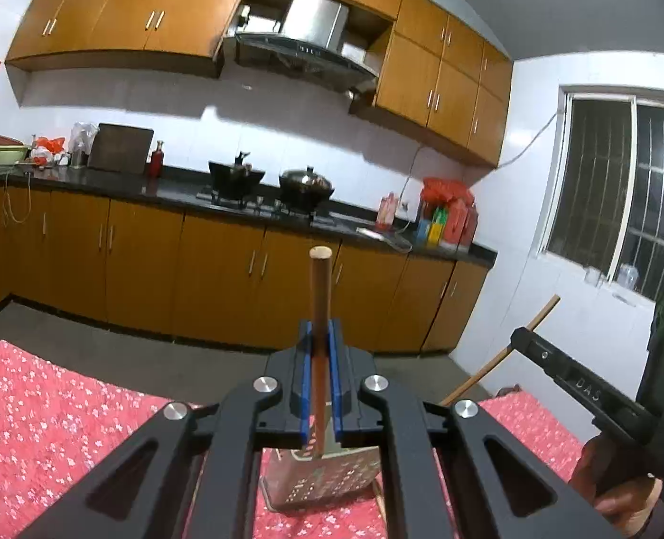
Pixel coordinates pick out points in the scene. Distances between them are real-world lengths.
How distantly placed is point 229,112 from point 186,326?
50.48 inches

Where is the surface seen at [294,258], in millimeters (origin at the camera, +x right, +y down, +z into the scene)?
(-179, -54, 1388)

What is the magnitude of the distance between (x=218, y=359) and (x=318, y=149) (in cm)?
140.8

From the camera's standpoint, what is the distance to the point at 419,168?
206.2 centimetres

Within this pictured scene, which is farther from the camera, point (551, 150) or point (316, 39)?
point (551, 150)

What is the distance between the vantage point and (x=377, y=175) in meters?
1.974

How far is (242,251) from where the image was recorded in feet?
4.251

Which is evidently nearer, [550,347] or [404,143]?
[550,347]

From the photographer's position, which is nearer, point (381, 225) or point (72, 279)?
point (72, 279)

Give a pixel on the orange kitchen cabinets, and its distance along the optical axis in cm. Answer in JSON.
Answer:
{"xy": [226, 274], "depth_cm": 130.9}

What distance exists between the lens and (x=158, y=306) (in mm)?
1249

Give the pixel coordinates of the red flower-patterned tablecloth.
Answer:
[36, 421]

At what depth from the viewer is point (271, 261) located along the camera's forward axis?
53.43 inches

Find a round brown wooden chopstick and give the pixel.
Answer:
[320, 298]

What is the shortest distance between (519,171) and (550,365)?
2075 mm

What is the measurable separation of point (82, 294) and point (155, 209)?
0.642 metres

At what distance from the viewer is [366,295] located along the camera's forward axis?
62.73 inches

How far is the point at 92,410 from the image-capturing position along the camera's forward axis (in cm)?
26.7

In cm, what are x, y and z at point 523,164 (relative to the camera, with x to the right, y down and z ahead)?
(136.9, -72.3, 164.2)

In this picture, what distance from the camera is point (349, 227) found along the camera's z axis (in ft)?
5.249
